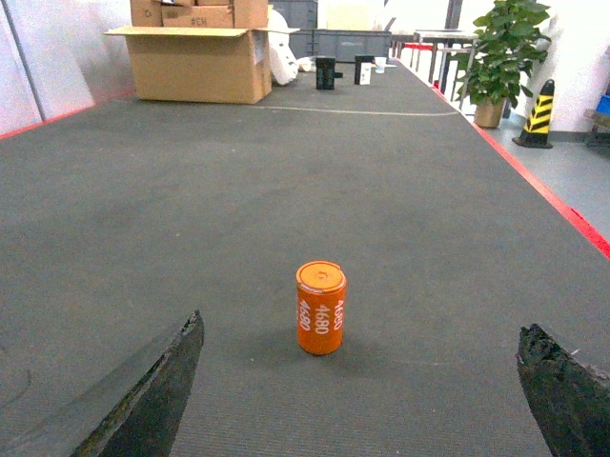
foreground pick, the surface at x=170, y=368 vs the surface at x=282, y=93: the surface at x=170, y=368
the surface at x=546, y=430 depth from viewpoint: 88 mm
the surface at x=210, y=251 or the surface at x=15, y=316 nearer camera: the surface at x=15, y=316
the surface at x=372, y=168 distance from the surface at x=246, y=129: 444 mm
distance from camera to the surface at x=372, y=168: 841 mm
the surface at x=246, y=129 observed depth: 1101 mm
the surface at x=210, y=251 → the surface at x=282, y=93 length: 1247 mm
